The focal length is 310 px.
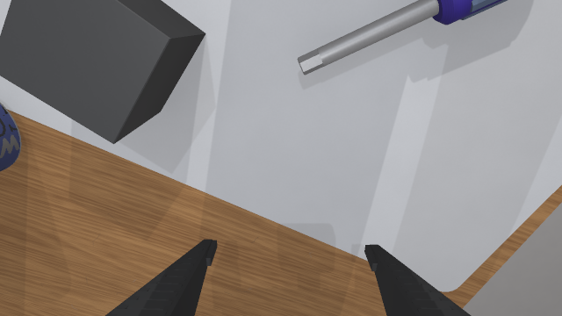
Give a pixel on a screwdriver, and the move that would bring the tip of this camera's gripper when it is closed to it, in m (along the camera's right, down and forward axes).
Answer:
(392, 25), offset (0.043, -0.100, -0.021)

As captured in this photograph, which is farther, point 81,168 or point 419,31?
point 81,168

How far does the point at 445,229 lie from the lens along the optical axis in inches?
7.56

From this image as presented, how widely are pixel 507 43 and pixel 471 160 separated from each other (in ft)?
0.203

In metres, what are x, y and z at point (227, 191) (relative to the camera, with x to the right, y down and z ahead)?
(-0.032, 0.020, 0.185)

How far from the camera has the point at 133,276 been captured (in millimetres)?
217

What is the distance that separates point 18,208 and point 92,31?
6.20 inches

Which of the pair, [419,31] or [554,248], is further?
[554,248]

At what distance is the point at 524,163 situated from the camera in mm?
172

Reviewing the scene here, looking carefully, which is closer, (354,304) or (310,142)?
(310,142)

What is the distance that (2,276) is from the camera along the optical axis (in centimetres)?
22.0

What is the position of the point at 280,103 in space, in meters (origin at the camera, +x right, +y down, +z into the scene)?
(0.000, -0.029, 0.162)

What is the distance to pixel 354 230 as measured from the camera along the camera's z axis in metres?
0.194

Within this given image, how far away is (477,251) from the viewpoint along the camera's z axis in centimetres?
19.8

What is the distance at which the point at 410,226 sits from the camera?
0.192 meters

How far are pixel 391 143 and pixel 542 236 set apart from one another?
5.306 ft

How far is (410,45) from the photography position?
0.149 m

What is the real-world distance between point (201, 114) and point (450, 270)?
7.46 inches

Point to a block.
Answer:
[97,58]
